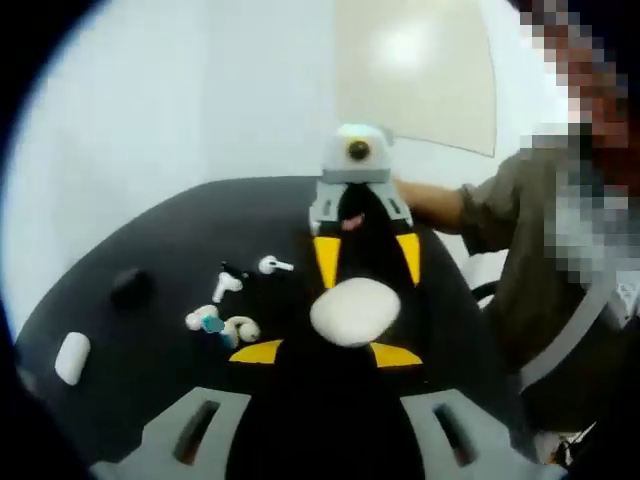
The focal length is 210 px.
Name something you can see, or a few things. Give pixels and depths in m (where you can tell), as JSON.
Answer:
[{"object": "small black case", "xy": [130, 286]}, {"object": "round black table", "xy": [161, 400]}, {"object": "white oval charging case", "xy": [355, 310], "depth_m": 0.127}]

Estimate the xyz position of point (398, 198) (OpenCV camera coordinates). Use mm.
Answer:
(80, -54, 223)

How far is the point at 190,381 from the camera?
0.318 ft

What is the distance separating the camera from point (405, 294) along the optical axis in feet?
0.586

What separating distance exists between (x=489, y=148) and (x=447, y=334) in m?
0.779

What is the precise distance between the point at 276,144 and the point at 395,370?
734 millimetres

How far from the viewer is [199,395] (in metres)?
0.048

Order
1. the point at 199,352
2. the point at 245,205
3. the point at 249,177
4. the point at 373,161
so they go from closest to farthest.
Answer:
the point at 199,352 < the point at 373,161 < the point at 245,205 < the point at 249,177

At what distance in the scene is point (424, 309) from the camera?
16.1 centimetres

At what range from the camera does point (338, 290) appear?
145mm

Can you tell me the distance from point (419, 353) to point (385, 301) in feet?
0.152

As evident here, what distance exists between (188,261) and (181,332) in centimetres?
11.9

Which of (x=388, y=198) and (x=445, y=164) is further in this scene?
(x=445, y=164)

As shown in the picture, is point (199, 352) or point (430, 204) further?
point (430, 204)

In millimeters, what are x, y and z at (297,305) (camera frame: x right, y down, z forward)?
(-24, 48, 169)

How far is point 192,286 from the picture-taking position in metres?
0.184

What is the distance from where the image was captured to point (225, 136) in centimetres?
64.2

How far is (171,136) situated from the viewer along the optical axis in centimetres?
48.9
